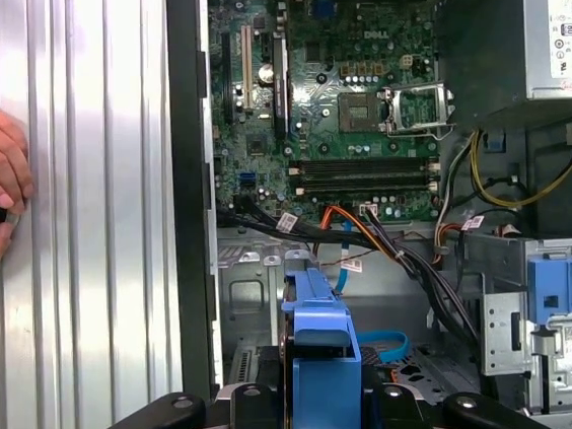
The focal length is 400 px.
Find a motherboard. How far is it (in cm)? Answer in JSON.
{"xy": [323, 89], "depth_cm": 43.6}
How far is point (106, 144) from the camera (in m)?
0.44
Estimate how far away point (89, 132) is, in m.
0.44
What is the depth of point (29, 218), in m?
0.44
